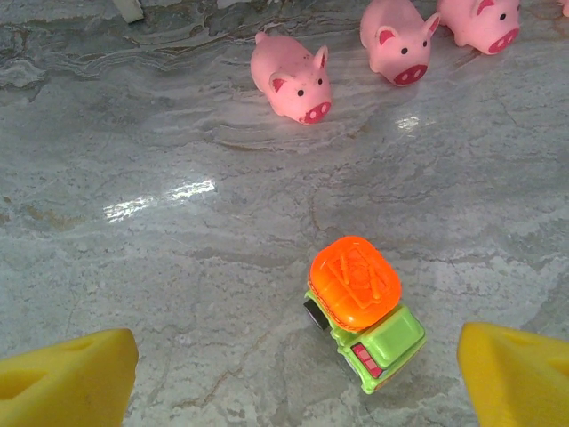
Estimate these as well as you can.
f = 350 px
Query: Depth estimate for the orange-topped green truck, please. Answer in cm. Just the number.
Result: 11.1
